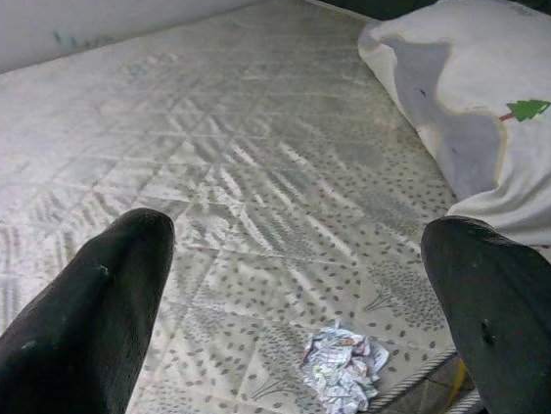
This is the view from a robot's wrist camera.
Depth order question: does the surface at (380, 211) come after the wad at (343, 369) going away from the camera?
yes

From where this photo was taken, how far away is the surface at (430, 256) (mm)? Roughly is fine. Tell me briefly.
97 mm from the camera.

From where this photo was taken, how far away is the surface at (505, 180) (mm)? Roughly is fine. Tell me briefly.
It's 474 mm away.

